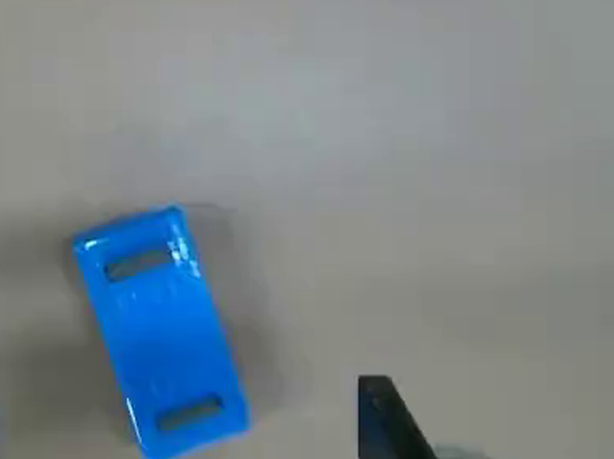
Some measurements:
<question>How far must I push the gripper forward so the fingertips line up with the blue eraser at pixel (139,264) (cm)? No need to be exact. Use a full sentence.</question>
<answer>The forward offset of the blue eraser at pixel (139,264) from the gripper's fingertips along the approach axis is 14 centimeters.</answer>
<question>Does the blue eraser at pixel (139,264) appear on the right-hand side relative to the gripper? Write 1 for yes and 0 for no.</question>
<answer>0</answer>
